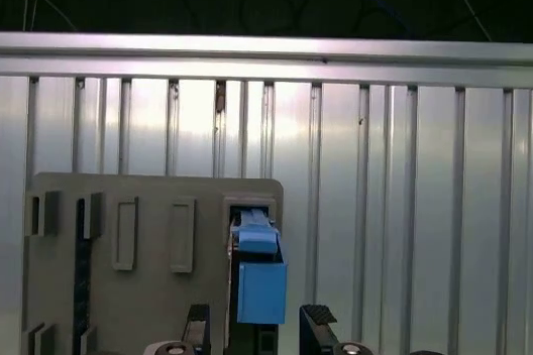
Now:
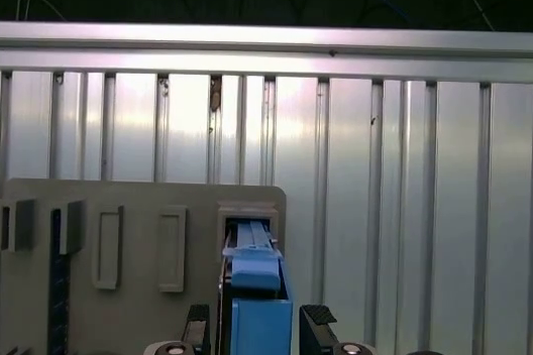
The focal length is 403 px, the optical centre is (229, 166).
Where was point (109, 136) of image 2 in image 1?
[125, 135]
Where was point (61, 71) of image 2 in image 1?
[82, 76]
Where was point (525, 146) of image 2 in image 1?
[495, 144]
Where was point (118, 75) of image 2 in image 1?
[134, 80]
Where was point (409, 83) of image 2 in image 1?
[392, 87]
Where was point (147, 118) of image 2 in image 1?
[160, 119]
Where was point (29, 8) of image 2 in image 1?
[36, 11]
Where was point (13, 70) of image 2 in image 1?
[40, 75]
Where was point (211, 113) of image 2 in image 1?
[216, 114]
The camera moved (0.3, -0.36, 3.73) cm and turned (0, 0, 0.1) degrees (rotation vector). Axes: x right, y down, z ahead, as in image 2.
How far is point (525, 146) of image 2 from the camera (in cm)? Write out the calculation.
Match in image 1: (495, 144)
Lens distortion: small
Without the rotation = (495, 144) rotated by (0, 0, -0.1) degrees = (495, 144)
Shift in x = 495 - 525 = -30 px
Pixels from centre = 495 - 229 = 266 px
Depth = (focal length · move right - pixels from centre · move ahead) / shift = (403 · 0.3 - 266 · 3.73) / (-30) = (120.9 - 992.18) / (-30) = -871.28 / (-30) = 29.0 cm
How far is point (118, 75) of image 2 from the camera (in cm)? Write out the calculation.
Match in image 1: (134, 80)
Lens distortion: small
Without the rotation = (134, 80) rotated by (0, 0, -0.1) degrees = (134, 80)
Shift in x = 134 - 118 = 16 px
Pixels from centre = 134 - 229 = -95 px
Depth = (focal length · move right - pixels from centre · move ahead) / shift = (403 · 0.3 - (-95) · 3.73) / 16 = (120.9 - (-354.35)) / 16 = 475.25 / 16 = 29.7 cm
